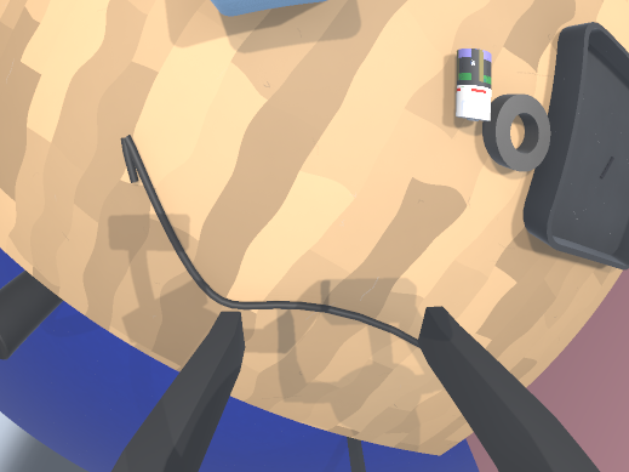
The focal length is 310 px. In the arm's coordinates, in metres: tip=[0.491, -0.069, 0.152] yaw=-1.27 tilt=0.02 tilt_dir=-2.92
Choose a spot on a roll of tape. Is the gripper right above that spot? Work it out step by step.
Roll of tape: at (531, 137)
Spot straight below the gripper: (320, 245)
Offset right in the picture ≈ 0.171 m
Offset up in the picture ≈ 0.097 m
Picture right, in the arm's axes = (cos(yaw), sin(yaw)) = (cos(-1.27), sin(-1.27)) = (0.296, -0.955)
Picture up, in the arm's axes = (-sin(yaw), cos(yaw)) = (0.955, 0.296)
Move = offset right * picture right + offset up * picture up = 0.171 * (0.296, -0.955) + 0.097 * (0.955, 0.296) = (0.143, -0.135) m
Target = tip + move = (0.491, -0.069) + (0.143, -0.135) = (0.634, -0.204) m
Length of the move = sqrt(0.143^2 + (-0.135)^2) = 0.197 m
Lined up (within 0.02 m)? 0.197 >= 0.02, so no
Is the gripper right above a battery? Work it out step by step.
Battery: at (474, 84)
Spot straight below the gripper: (320, 245)
Offset right in the picture ≈ 0.101 m
Offset up in the picture ≈ 0.127 m
Picture right, in the arm's axes = (cos(yaw), sin(yaw)) = (cos(-1.27), sin(-1.27)) = (0.296, -0.955)
Picture up, in the arm's axes = (-sin(yaw), cos(yaw)) = (0.955, 0.296)
Move = offset right * picture right + offset up * picture up = 0.101 * (0.296, -0.955) + 0.127 * (0.955, 0.296) = (0.151, -0.059) m
Target = tip + move = (0.491, -0.069) + (0.151, -0.059) = (0.642, -0.128) m
Length of the move = sqrt(0.151^2 + (-0.059)^2) = 0.162 m
Lined up (within 0.02 m)? 0.162 >= 0.02, so no
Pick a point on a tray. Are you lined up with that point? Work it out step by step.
Tray: at (600, 137)
Spot straight below the gripper: (320, 245)
Offset right in the picture ≈ 0.287 m
Offset up in the picture ≈ 0.114 m
Picture right, in the arm's axes = (cos(yaw), sin(yaw)) = (cos(-1.27), sin(-1.27)) = (0.296, -0.955)
Picture up, in the arm's axes = (-sin(yaw), cos(yaw)) = (0.955, 0.296)
Move = offset right * picture right + offset up * picture up = 0.287 * (0.296, -0.955) + 0.114 * (0.955, 0.296) = (0.194, -0.240) m
Target = tip + move = (0.491, -0.069) + (0.194, -0.240) = (0.685, -0.309) m
Length of the move = sqrt(0.194^2 + (-0.240)^2) = 0.309 m
Lined up (within 0.02 m)? 0.309 >= 0.02, so no
